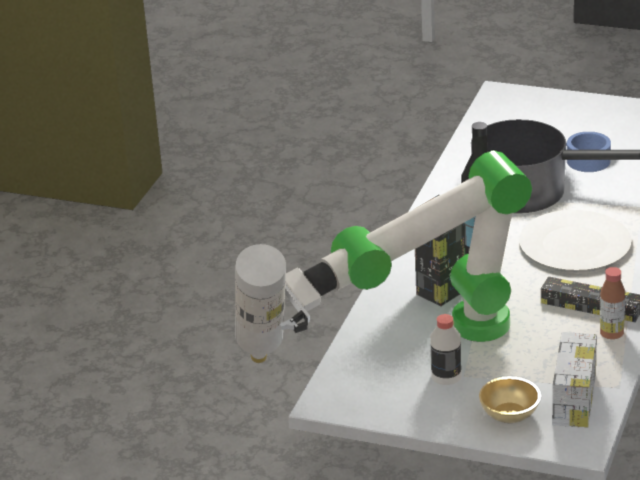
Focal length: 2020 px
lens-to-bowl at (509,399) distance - 3.66 m
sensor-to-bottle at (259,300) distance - 3.53 m
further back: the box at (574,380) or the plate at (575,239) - the plate
